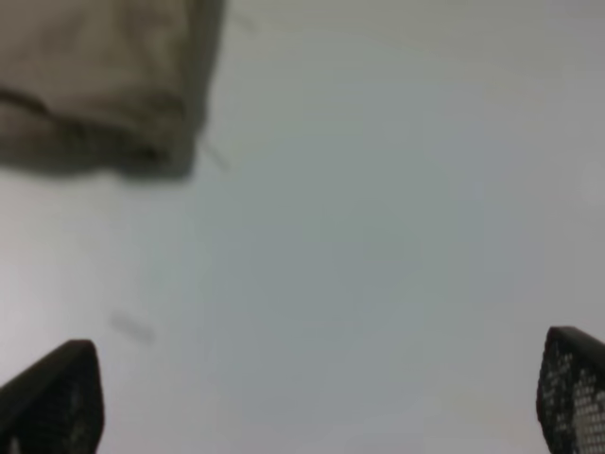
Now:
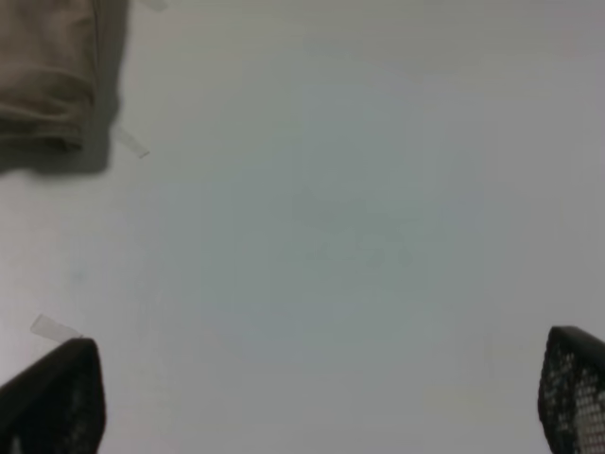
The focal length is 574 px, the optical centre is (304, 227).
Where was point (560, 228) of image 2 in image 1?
out of view
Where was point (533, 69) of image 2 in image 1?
out of view
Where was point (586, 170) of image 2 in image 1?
out of view
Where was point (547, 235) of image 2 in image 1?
out of view
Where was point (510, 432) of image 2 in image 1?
out of view
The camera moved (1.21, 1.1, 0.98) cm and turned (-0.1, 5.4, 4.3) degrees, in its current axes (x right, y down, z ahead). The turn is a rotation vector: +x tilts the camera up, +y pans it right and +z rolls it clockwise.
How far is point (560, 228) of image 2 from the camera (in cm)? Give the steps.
Match in image 1: out of view, so can't triangulate
Depth ≈ 41.3 cm
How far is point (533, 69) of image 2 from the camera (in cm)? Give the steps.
Match in image 1: out of view, so can't triangulate
Depth ≈ 48.3 cm
